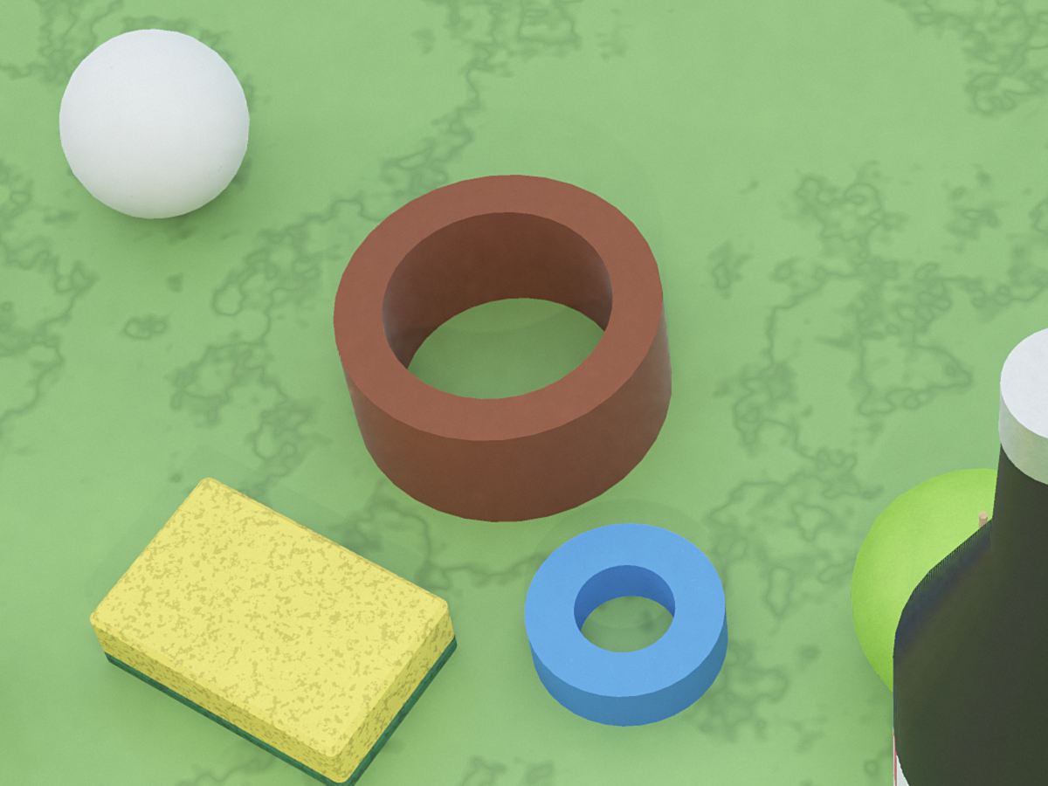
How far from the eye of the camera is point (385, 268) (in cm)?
97.4

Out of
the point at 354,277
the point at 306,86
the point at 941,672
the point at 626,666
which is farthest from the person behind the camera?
the point at 306,86

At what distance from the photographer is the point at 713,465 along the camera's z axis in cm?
97.3

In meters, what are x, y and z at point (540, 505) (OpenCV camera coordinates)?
(0.005, 0.037, 0.962)

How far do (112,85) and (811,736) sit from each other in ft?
1.079

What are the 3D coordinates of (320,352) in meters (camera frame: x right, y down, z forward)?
(-0.070, -0.014, 1.017)

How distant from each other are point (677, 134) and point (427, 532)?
0.607 ft

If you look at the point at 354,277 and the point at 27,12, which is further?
the point at 27,12

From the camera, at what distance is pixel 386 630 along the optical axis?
918mm

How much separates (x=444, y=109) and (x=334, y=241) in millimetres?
70

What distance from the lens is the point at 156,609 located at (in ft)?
3.058

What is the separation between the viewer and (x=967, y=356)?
0.987 meters

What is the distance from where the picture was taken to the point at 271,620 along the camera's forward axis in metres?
0.925

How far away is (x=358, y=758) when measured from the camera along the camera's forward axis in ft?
2.991

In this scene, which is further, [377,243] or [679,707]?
[377,243]

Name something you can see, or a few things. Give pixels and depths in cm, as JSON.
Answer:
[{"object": "ball", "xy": [154, 123], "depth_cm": 100.8}, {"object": "sponge", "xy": [275, 633], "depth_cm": 92.2}]

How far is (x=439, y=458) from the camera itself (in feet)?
3.100

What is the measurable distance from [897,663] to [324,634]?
0.260 m
